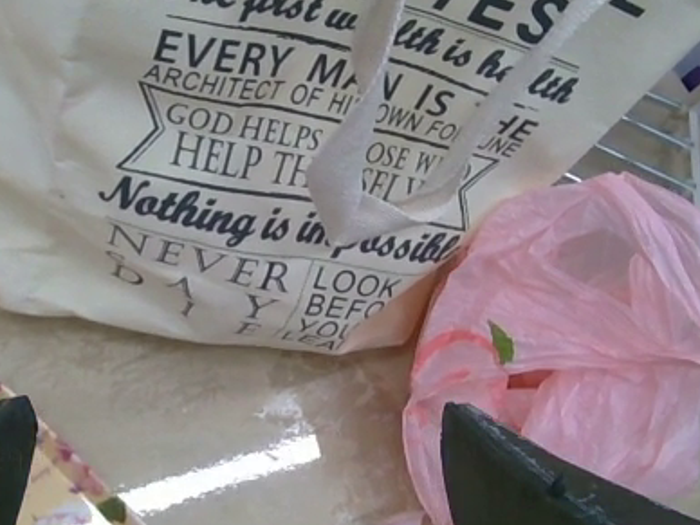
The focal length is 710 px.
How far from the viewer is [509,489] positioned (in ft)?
0.36

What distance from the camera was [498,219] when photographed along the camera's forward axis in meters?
0.41

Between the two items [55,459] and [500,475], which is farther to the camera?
[55,459]

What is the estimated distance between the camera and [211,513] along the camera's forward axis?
0.43 m

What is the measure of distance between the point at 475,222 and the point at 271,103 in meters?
0.15

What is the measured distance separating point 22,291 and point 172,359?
10.9cm

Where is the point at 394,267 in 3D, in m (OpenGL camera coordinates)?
(0.025, -0.004, -0.420)

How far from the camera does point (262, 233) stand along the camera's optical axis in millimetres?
373

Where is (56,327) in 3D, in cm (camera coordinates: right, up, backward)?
(-19.3, -4.3, -44.4)

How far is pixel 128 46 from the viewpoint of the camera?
0.29 meters

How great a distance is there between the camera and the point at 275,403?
1.564 ft

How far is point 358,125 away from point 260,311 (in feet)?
0.53

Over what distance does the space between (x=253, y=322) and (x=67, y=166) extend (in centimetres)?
14.3

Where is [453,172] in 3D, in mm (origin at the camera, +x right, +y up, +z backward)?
(48, 42, -338)

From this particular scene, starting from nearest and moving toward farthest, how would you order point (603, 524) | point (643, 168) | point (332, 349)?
point (603, 524)
point (332, 349)
point (643, 168)

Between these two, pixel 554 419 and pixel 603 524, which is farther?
pixel 554 419

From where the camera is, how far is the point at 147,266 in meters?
0.38

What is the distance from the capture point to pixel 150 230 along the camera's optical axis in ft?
1.18

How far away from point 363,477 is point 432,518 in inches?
2.35

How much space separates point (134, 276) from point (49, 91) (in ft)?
0.42

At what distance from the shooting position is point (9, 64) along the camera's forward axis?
0.32 metres

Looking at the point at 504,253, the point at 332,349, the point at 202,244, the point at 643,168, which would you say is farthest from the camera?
the point at 643,168

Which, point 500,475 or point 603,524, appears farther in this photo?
point 500,475
